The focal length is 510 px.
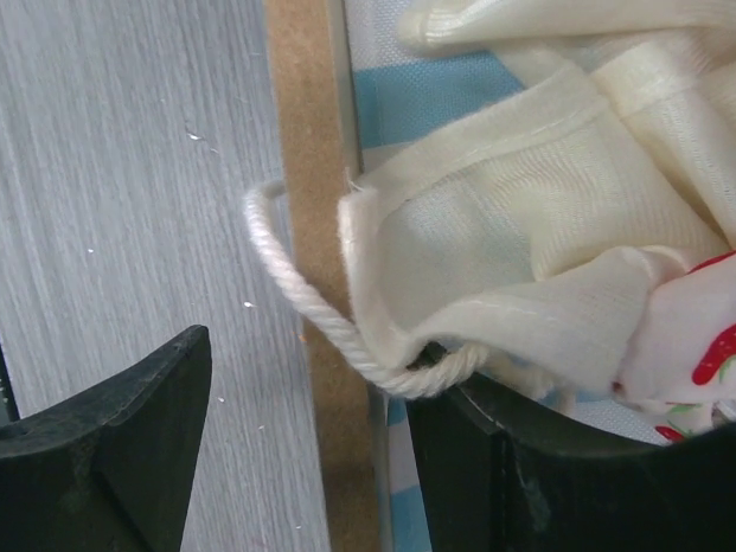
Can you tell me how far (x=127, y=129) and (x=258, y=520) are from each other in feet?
0.651

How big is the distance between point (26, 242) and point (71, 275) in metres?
0.026

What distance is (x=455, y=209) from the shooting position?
0.122m

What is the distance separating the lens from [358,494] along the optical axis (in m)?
0.113

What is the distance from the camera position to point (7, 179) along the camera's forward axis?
0.719 ft

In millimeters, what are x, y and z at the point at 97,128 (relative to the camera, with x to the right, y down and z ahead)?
(-120, -66, 216)

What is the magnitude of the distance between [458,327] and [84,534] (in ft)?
0.235

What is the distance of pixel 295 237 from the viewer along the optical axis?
4.06 inches

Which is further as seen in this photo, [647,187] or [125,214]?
[125,214]

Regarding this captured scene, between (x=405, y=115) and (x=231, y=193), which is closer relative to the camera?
(x=405, y=115)

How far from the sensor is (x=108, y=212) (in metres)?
0.223

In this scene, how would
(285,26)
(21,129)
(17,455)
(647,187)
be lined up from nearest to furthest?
(17,455), (285,26), (647,187), (21,129)

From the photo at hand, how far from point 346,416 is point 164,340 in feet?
0.508

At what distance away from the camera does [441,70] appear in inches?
5.00

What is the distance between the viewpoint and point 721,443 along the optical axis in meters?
0.041

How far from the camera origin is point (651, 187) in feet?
0.405

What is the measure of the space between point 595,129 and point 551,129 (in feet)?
0.034

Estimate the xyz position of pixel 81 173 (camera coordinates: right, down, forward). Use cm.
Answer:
(-13.0, -4.6, 21.9)

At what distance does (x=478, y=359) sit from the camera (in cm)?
10.5

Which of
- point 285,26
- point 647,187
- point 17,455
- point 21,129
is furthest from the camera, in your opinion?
point 21,129

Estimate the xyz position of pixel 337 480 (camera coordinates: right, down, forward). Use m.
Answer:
(-0.007, 0.045, 0.112)

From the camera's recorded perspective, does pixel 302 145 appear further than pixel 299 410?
No

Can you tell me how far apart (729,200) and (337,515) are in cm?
11.1
